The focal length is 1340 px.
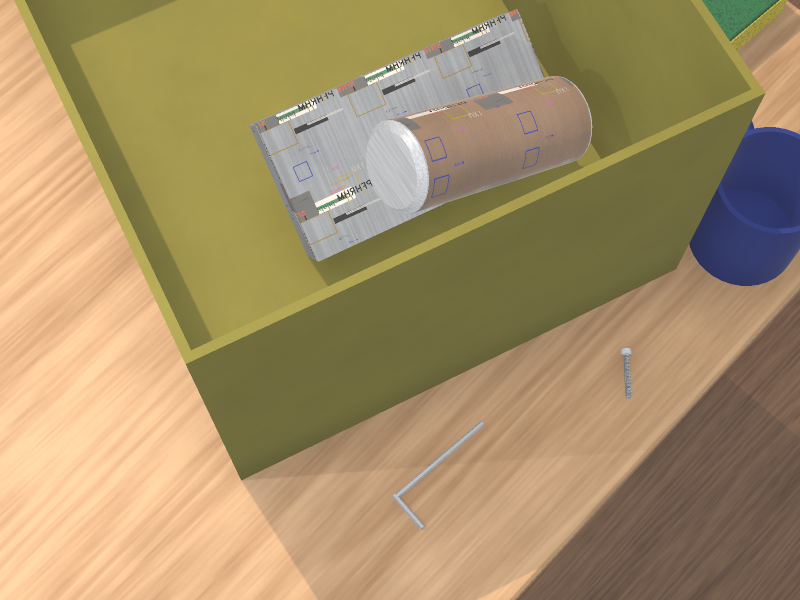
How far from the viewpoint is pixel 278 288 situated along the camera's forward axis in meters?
0.83

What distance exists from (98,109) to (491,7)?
0.27 metres

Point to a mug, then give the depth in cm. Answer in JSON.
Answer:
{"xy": [762, 201], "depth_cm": 85.2}

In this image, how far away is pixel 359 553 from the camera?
2.545ft

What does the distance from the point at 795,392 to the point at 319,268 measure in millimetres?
1089

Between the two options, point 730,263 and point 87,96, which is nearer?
point 730,263

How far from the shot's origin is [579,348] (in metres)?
0.82

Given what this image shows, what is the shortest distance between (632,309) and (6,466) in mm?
391

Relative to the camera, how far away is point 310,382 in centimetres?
69.1

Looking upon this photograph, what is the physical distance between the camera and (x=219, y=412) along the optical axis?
0.66 m

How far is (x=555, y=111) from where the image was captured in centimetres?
76.7

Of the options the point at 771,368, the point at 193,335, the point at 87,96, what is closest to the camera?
the point at 193,335

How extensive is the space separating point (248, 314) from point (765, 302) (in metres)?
0.32

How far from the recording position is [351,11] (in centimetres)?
90.4

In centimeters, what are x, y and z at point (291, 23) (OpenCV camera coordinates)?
(-7.3, -18.6, 90.1)

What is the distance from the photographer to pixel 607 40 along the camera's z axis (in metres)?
0.77

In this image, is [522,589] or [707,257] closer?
[522,589]

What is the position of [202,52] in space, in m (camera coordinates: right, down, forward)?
(-0.132, -0.165, 0.893)

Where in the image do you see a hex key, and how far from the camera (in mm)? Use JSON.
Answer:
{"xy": [428, 470], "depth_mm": 791}
